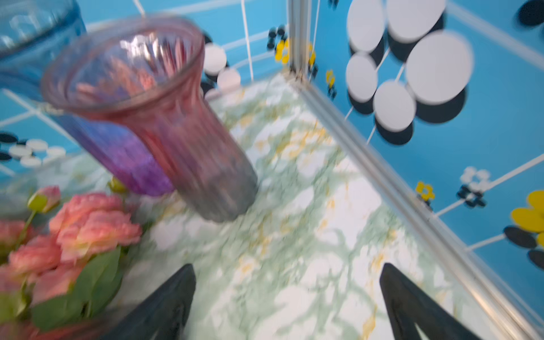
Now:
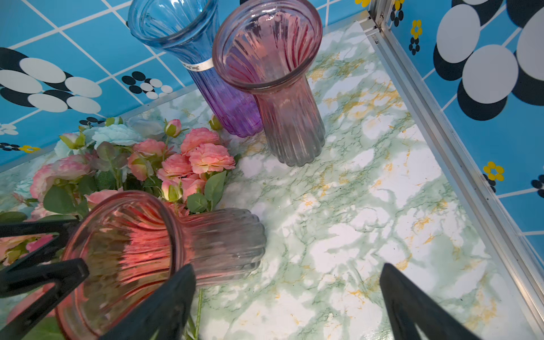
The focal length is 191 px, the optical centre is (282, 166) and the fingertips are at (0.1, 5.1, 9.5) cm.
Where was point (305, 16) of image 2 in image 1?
[181, 29]
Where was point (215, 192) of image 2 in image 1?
[100, 284]
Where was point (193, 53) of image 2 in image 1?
[32, 84]
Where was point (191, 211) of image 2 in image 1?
[43, 328]
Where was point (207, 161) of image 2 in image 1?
[86, 238]
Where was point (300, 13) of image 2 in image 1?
[174, 29]
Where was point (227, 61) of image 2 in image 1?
[75, 87]
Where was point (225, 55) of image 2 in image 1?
[73, 82]
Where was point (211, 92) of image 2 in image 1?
[93, 142]
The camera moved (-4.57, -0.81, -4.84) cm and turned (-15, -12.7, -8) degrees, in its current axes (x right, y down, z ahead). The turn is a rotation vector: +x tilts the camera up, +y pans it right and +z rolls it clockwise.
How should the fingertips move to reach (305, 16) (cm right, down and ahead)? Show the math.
Match in image 1: (181, 29)
Lens distortion: small
Corrected for the turn = (181, 29) rotated by (15, 12.7, 8) degrees = (237, -61)
Parallax in y = -61 - 16 = -77 px
Pixels from centre = -61 - 166 = -227 px
Depth = (focal length · move down - pixels from centre · move ahead) / parallax = (191 · (-0.81) - (-227) · (-4.84)) / (-77) = (-154.71 - 1098.68) / (-77) = -1253.39 / (-77) = 16.3 cm
Right of the camera ≈ 2.0 cm
Down from the camera ≈ -12.0 cm
From the fingertips = (right, down, depth) - fingertips = (2.0, -12.0, 16.3) - (0.1, 5.1, 9.5) = (1.9, -17.1, 6.8) cm
If I closed now, would that point be between the fingertips? no
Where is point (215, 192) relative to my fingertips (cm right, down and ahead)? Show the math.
Match in image 1: (100, 284)
Lens distortion: small
Corrected for the turn = (100, 284) rotated by (15, 12.7, 8) degrees = (171, 194)
Parallax in x = 171 - 215 = -44 px
Pixels from centre = 171 - 282 = -111 px
Depth = (focal length · move right - pixels from centre · move ahead) / parallax = (191 · (-4.57) - (-111) · (-4.84)) / (-44) = (-872.87 - 537.24) / (-44) = -1410.11 / (-44) = 32.0 cm
Right of the camera ≈ -11.2 cm
Down from the camera ≈ 4.1 cm
From the fingertips = (right, down, depth) - fingertips = (-11.2, 4.1, 32.0) - (0.1, 5.1, 9.5) = (-11.3, -1.0, 22.5) cm
If I closed now, would that point be between the fingertips? no
